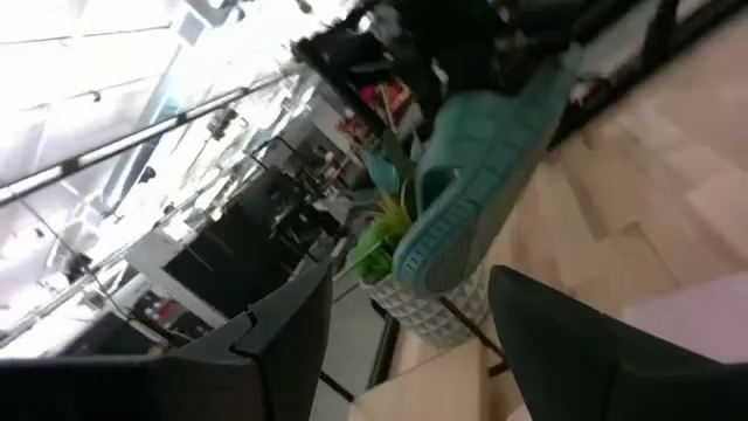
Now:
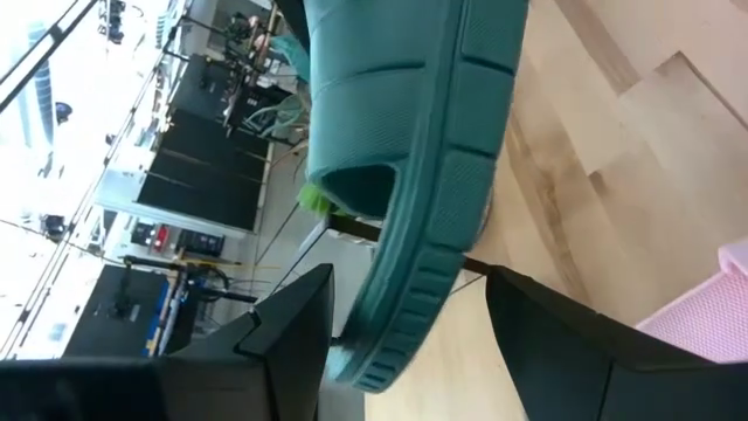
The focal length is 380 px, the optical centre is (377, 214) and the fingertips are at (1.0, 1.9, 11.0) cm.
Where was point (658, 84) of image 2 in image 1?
[621, 239]
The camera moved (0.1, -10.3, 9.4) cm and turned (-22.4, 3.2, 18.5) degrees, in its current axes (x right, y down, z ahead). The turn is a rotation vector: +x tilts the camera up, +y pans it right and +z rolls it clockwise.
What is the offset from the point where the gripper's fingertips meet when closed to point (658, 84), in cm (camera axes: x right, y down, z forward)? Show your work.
Same point in image 1: (621, 239)
Lens distortion: small
Corrected for the turn = (621, 239) rotated by (22.4, -3.2, -18.5) degrees = (584, 7)
Disparity in y = 7 - 84 = -77 px
Pixels from centre = 7 - 214 = -207 px
Depth = (focal length × move down - pixels from centre × move ahead) / disparity = (380 × (-10.3) - (-207) × 9.4) / (-77) = (-3914 - (-1945.8)) / (-77) = -1968.2 / (-77) = 25.6 cm
Right of the camera ≈ 19.2 cm
Down from the camera ≈ -8.8 cm
Offset = (right, down, depth) - fingertips = (19.2, -8.8, 25.6) - (1.0, 1.9, 11.0) = (18.2, -10.7, 14.6) cm
Would closing now pinch that exact spot? no
